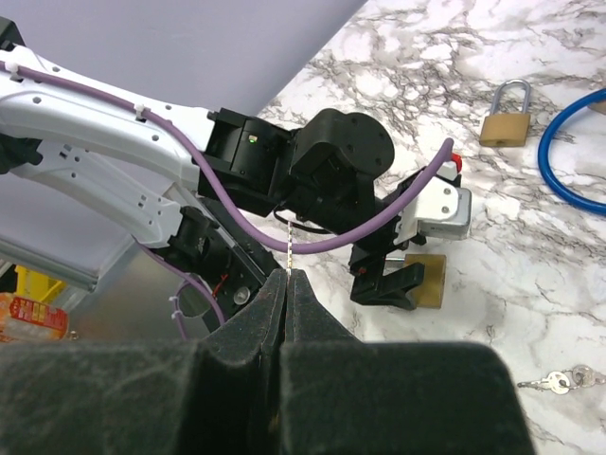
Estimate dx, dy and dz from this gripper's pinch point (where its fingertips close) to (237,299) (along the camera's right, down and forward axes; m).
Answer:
(-0.103, 0.091, 0.442)

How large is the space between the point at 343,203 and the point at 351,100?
1.355 feet

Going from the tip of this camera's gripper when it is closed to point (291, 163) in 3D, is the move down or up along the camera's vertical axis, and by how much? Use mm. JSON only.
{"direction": "up", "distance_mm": 75}

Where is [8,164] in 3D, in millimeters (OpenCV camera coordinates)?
(-281, -61, 346)

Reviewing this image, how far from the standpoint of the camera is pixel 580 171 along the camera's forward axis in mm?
442

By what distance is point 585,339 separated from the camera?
0.367 meters

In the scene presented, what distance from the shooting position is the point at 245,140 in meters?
0.319

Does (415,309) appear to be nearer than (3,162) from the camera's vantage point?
No

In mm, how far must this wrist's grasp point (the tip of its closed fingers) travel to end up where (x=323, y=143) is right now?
158

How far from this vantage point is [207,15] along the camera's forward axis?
70.1 cm

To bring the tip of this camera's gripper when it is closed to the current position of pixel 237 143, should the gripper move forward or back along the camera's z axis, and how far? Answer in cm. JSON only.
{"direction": "forward", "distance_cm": 16.9}

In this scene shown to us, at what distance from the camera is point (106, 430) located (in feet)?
0.096

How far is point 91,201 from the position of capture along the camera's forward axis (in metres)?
0.424

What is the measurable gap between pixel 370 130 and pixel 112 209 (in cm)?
32.2

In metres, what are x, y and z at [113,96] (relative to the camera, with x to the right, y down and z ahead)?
(-0.156, -0.108, 0.299)

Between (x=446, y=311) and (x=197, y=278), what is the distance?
16.12 inches

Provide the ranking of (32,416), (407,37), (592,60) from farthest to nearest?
(407,37), (592,60), (32,416)

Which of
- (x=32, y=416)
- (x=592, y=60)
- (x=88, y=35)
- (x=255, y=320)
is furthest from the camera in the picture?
(x=88, y=35)

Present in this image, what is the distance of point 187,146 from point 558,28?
584 mm

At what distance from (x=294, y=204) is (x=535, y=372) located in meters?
0.298

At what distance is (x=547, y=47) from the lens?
54.4cm

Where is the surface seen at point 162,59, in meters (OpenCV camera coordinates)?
(-0.270, -0.320, 0.694)

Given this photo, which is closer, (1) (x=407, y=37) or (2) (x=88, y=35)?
(2) (x=88, y=35)

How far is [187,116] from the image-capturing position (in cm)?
31.6

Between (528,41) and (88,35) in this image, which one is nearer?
(528,41)

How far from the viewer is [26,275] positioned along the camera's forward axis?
1715 mm

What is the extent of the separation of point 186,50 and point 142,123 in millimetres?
486
